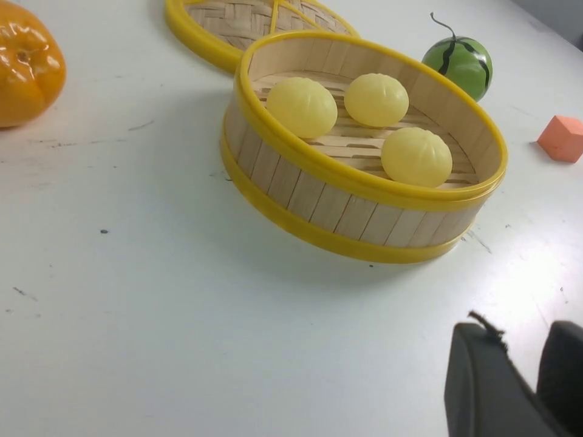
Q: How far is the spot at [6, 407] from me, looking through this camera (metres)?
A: 0.246
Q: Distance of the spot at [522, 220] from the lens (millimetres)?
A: 496
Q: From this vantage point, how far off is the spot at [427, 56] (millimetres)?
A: 559
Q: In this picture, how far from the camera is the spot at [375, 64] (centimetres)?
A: 48.8
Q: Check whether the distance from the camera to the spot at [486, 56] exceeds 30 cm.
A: yes
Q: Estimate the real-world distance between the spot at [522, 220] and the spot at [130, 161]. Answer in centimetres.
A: 34.2
